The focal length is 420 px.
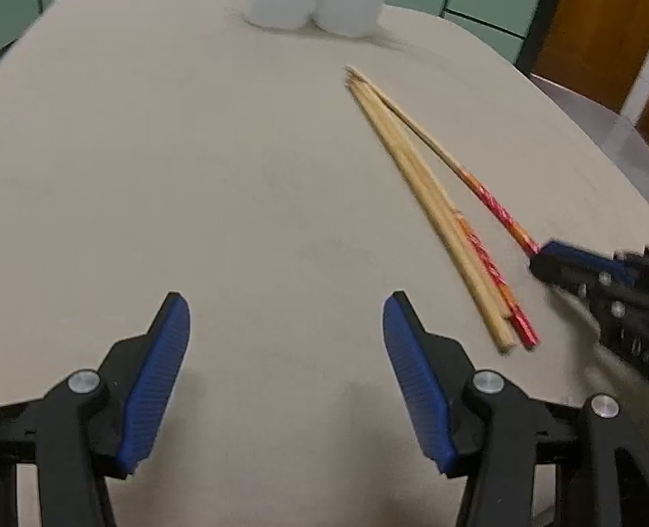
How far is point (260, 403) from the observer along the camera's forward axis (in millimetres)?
143

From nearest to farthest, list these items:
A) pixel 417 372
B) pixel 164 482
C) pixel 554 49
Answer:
1. pixel 417 372
2. pixel 164 482
3. pixel 554 49

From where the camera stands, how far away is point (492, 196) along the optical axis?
25.2 centimetres

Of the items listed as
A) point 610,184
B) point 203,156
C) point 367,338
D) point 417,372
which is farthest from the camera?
point 610,184

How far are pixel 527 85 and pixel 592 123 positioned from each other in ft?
6.205

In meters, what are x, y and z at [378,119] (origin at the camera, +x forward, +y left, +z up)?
(0.279, -0.039, 0.099)

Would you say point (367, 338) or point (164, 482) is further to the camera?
point (367, 338)

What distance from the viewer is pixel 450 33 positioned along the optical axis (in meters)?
0.488

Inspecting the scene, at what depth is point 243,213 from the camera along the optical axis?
0.660ft

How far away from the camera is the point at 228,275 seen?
176 mm

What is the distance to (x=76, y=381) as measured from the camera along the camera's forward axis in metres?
0.070

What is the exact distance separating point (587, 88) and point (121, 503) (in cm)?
278.3

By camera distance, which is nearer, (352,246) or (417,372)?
(417,372)

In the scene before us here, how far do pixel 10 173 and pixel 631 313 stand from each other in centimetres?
31.5

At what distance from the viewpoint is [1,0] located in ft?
3.242

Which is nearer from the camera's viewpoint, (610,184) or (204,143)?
(204,143)

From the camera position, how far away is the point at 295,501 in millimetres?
123

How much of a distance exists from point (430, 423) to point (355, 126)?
0.756 feet

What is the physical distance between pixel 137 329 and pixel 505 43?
1859mm

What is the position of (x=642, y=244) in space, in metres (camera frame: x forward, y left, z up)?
(0.260, -0.250, 0.003)

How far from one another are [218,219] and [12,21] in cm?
173.2

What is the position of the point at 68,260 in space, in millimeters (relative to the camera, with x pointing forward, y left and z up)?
(161, 112, -2)

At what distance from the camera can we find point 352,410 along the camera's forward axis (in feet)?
0.488
